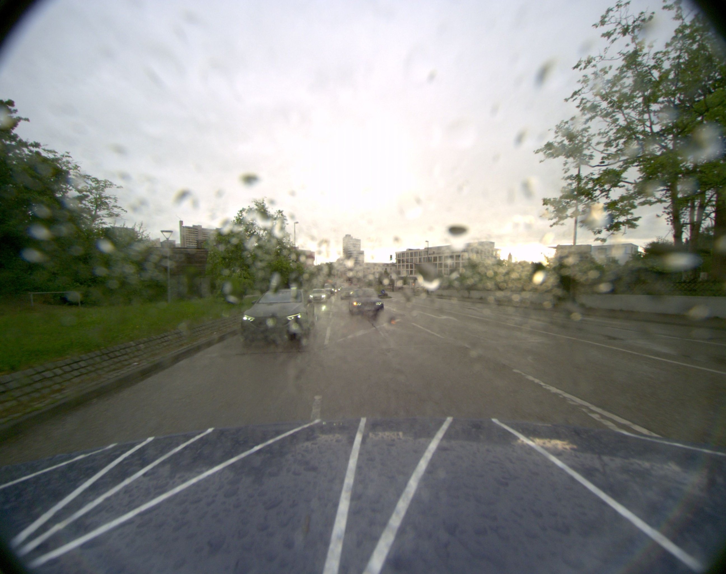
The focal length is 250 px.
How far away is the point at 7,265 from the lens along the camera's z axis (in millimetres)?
12952

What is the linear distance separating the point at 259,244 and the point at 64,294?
1110 inches

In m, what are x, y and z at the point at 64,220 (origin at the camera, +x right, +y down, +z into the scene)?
(-17.46, -4.01, 14.84)

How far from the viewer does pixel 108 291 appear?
16.6m

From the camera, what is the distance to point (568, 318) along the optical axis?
494 inches

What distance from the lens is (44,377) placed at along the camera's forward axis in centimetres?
373

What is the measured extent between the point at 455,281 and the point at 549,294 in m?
17.8

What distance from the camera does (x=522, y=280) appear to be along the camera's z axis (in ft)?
78.0

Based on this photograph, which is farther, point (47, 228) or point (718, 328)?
point (47, 228)

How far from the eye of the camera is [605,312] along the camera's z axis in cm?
1371

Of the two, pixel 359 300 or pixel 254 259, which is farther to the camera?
pixel 254 259

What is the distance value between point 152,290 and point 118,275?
3.90 metres

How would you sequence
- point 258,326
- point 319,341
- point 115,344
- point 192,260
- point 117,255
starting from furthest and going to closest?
point 192,260
point 117,255
point 319,341
point 258,326
point 115,344

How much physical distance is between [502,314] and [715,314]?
25.2ft

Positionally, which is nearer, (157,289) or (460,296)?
(157,289)

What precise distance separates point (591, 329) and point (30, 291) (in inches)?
1024

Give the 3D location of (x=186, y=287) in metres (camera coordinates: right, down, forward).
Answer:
(-24.04, -0.27, 34.44)

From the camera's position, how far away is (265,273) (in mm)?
35273

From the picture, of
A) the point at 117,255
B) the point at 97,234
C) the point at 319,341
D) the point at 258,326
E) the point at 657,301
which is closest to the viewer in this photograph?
the point at 258,326

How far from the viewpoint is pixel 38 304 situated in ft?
43.1

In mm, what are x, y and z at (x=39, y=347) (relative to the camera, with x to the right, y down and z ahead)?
(-5671, 996, 4448)

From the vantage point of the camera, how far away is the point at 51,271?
1428 cm

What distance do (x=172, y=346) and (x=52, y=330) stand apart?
2.20 metres
